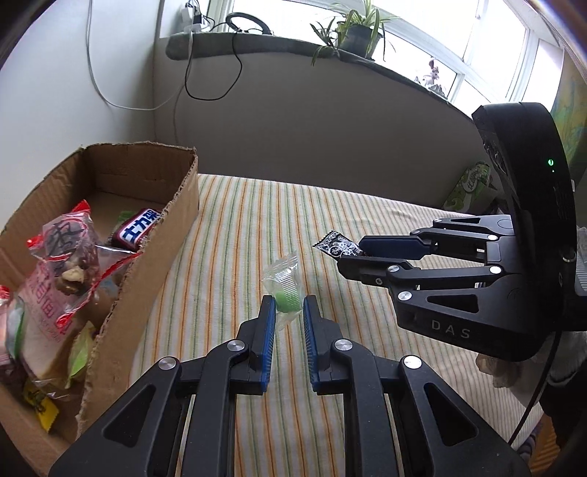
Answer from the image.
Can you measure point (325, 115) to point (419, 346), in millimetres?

Best guess: 576 mm.

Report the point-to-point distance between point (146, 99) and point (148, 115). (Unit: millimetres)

Somewhere around 50 mm.

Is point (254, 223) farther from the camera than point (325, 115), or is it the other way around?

Point (325, 115) sits farther back.

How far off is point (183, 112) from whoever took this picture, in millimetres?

Maybe 481 mm.

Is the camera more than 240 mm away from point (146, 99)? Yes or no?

Yes

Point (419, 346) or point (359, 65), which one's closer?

Point (419, 346) is the nearer one.

